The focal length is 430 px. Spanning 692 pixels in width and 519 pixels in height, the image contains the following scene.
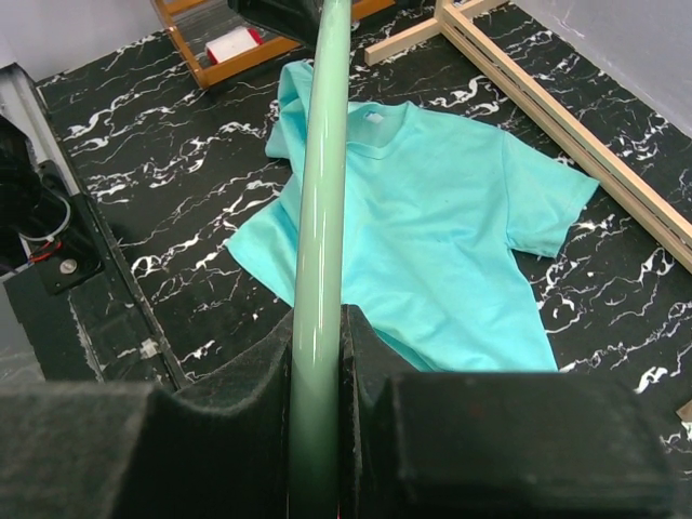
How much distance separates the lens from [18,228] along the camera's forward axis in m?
0.486

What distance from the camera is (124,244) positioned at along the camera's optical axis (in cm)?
52.7

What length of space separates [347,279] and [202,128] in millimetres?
324

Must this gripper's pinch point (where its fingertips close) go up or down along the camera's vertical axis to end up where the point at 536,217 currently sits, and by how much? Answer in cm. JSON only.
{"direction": "up", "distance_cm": 7.0}

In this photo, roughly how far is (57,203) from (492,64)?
23.63 inches

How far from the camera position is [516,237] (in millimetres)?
492

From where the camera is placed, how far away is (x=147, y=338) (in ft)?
1.579

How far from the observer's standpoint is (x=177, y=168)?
571 mm

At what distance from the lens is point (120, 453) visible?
0.099 ft

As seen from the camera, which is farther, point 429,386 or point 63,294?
point 63,294

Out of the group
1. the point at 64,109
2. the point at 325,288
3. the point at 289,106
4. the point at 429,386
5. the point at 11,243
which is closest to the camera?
the point at 429,386

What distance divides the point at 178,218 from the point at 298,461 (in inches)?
19.68

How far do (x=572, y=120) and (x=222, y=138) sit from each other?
18.07 inches

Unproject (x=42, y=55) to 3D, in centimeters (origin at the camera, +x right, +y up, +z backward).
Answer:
(-47.9, 32.7, -66.3)

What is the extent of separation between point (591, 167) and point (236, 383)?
1.899 feet

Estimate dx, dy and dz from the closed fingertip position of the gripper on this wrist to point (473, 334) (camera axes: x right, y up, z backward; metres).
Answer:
(0.141, -0.058, -0.299)

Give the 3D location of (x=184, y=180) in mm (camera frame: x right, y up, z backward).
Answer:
(-216, 111, -563)

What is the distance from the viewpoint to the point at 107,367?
0.468 meters

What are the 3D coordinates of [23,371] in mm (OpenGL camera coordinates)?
(-360, -120, -468)

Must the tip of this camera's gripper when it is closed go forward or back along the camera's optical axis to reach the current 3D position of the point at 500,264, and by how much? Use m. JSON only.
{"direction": "forward", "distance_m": 0.327}

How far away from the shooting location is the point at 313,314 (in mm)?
101

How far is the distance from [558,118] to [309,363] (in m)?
0.560

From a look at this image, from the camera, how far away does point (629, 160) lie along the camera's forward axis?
553mm

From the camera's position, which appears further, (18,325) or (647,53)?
(647,53)

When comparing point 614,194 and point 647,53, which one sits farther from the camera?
point 647,53

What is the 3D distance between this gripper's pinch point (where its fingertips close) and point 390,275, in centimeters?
33.0

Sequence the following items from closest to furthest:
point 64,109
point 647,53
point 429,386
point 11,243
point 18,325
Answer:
point 429,386
point 18,325
point 11,243
point 647,53
point 64,109
